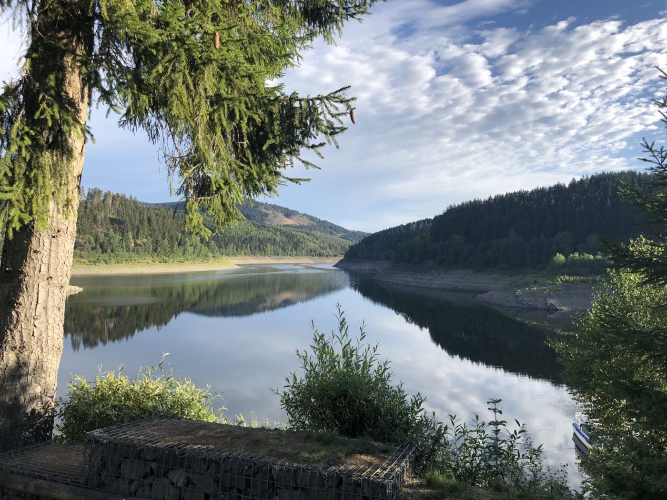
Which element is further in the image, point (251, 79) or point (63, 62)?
point (251, 79)

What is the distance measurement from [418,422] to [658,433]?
219 centimetres

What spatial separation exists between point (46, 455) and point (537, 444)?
12274 millimetres

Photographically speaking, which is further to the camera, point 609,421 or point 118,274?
point 118,274

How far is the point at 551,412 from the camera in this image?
562 inches

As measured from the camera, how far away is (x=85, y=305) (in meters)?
31.3

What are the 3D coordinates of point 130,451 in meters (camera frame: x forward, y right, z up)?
(3.46, -1.74, -1.72)

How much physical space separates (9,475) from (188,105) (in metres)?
3.91

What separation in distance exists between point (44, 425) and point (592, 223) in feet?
265

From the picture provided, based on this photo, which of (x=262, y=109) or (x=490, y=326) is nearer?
(x=262, y=109)

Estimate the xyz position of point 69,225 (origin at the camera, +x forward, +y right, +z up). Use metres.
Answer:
(4.54, -2.98, 0.28)

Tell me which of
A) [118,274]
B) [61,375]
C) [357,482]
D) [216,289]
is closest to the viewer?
[357,482]

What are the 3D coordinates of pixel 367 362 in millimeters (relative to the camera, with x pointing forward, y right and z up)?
(4832, 408, -1350)

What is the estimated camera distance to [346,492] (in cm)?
296

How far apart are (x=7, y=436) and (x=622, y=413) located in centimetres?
616

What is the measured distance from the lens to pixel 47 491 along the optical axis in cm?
344

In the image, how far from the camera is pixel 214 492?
3.21 metres

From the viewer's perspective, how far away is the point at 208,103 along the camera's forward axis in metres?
4.77

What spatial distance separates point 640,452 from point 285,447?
9.35ft

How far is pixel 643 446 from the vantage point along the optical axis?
3.08 metres

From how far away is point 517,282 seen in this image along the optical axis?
53.3 m

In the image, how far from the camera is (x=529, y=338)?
2638 cm

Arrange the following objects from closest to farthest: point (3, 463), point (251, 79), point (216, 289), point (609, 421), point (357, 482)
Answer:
point (357, 482)
point (3, 463)
point (251, 79)
point (609, 421)
point (216, 289)
